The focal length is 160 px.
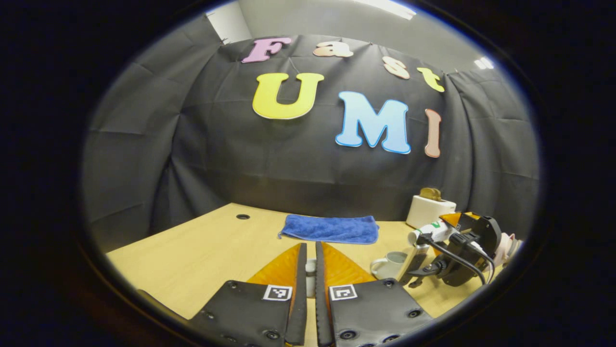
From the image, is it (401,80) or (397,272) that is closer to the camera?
(397,272)

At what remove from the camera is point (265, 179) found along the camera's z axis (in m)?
0.700

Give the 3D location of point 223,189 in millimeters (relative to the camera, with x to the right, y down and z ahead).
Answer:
(-447, 71, 699)

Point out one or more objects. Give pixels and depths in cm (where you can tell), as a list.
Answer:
- teapot [391, 264]: 24.7 cm
- white toaster [429, 211]: 53.3 cm
- bottle [429, 231]
- pale wood-grain desk [202, 250]: 27.8 cm
- blue terry towel [330, 228]: 54.0 cm

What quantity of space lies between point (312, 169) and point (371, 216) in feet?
1.169

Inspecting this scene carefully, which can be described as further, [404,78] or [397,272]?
[404,78]

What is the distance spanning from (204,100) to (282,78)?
0.438 meters

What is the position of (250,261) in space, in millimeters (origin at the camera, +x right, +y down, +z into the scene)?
(-148, 232, 302)

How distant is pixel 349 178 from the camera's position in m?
0.707

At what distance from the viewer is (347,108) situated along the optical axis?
680 millimetres

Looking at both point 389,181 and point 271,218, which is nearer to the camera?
point 271,218

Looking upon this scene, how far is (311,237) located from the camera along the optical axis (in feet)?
1.622

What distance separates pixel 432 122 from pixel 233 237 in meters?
1.180

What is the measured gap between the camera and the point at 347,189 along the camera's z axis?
0.713 m

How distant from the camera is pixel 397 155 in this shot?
0.686 m

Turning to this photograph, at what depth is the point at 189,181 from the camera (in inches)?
24.51

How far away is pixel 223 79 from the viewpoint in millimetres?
592

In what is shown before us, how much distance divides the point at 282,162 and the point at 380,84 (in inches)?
29.13
